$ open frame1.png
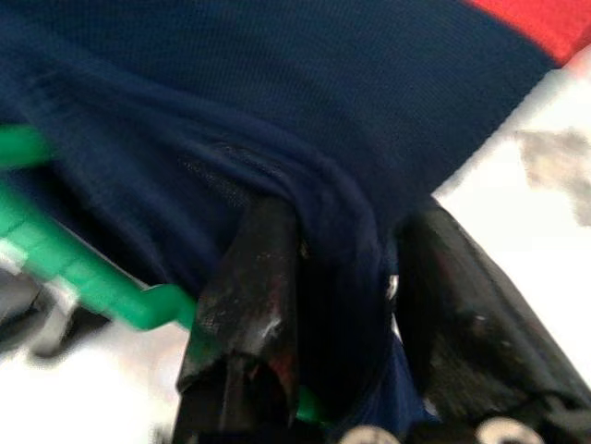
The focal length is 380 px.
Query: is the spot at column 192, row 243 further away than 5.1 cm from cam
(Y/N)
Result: Y.
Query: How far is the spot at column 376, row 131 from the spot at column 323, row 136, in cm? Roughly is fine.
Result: 1
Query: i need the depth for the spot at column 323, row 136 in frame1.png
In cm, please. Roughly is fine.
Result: 7
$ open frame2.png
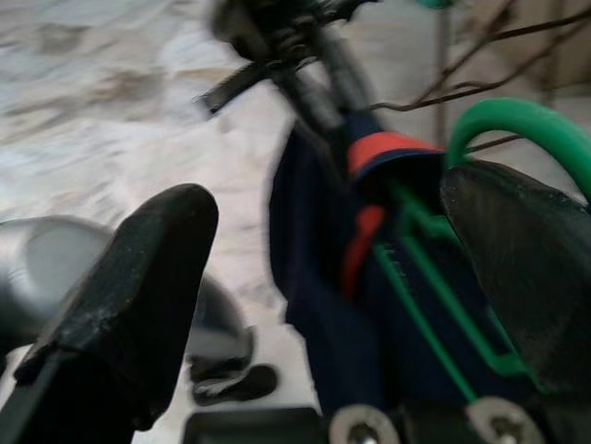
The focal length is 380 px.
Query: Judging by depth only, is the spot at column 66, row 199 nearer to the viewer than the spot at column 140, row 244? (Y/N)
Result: N.
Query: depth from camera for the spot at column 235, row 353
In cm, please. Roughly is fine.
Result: 46
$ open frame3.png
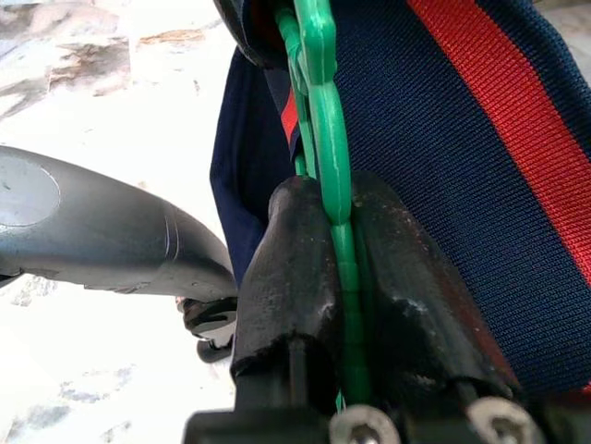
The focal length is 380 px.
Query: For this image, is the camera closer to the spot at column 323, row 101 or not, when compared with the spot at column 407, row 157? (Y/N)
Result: Y.
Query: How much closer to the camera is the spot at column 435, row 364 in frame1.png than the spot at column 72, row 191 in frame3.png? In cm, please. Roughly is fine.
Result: 19
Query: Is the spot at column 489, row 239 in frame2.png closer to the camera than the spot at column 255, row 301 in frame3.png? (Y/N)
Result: N.
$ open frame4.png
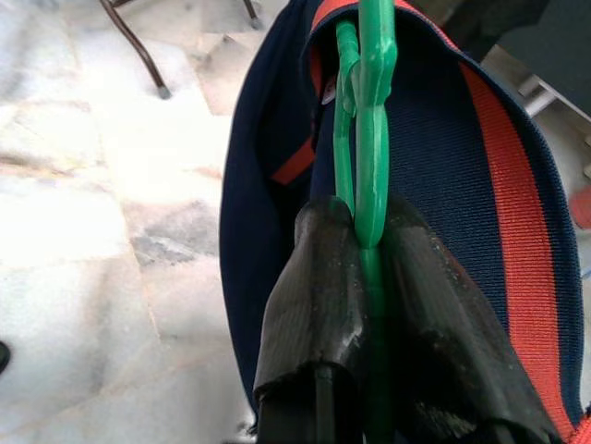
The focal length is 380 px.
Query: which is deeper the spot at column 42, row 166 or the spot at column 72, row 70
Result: spot at column 72, row 70
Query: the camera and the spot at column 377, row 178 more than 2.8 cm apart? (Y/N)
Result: Y.
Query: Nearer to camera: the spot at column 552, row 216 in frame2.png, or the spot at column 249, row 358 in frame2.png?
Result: spot at column 552, row 216 in frame2.png
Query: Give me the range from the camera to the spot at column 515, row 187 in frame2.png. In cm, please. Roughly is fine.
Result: 8
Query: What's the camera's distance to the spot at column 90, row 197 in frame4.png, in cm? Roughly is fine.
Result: 81
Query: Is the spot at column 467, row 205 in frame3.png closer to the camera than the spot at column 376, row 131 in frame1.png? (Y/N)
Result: N.
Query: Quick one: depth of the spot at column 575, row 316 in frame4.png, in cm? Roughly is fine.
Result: 10
